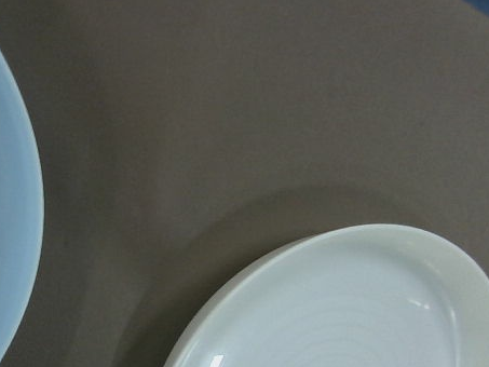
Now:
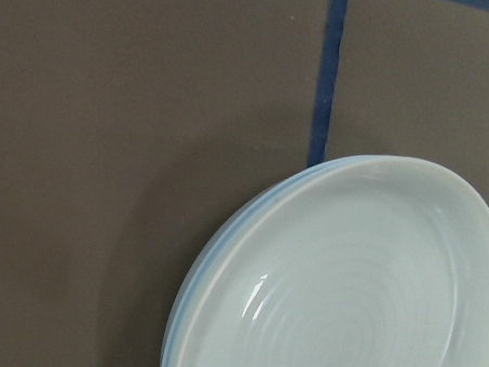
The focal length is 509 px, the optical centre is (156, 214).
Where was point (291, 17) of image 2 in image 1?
out of view
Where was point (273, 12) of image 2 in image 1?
out of view
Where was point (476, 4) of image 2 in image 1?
out of view
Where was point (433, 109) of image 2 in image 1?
out of view
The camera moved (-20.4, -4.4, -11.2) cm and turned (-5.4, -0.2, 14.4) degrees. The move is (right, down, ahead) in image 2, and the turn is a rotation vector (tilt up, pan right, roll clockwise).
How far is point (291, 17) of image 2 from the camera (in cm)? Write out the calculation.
Match in image 1: out of view, so can't triangulate
Depth: about 21.4 cm
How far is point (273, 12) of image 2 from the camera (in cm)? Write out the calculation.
Match in image 1: out of view, so can't triangulate
Depth: about 21.1 cm
